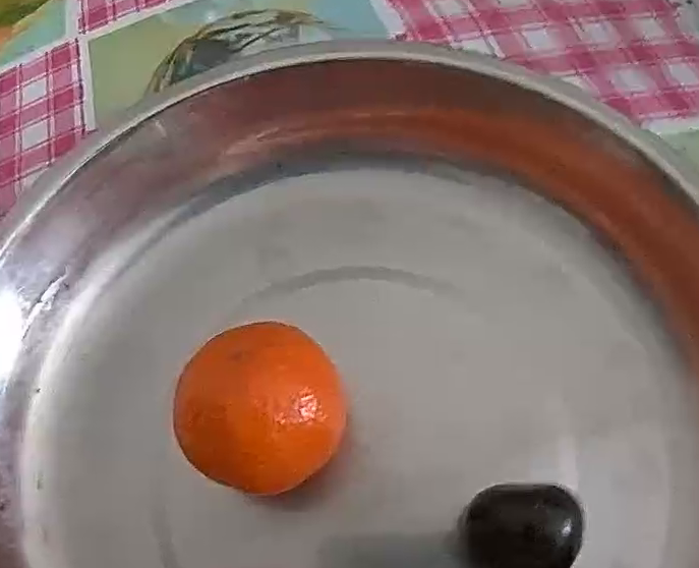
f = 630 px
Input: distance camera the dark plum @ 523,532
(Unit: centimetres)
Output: 12.5cm
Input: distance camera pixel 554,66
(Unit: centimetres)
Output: 21.7cm
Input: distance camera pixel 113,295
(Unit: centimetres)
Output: 18.0cm
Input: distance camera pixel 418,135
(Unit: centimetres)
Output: 18.7cm
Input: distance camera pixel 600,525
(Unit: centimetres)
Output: 14.4cm
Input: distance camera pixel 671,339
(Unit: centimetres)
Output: 15.7cm
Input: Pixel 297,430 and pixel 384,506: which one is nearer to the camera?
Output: pixel 297,430
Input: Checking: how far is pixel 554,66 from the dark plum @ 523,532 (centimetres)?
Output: 16.9cm
